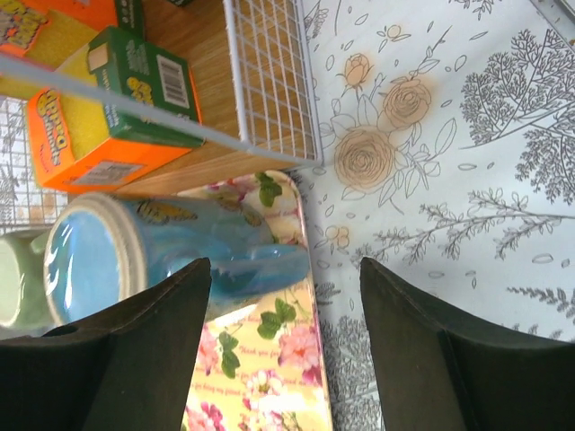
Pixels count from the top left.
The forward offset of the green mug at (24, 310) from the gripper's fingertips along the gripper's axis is 4 cm.
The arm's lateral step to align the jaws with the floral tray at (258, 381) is 2 cm to the left.
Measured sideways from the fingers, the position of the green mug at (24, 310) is 20 cm to the left.
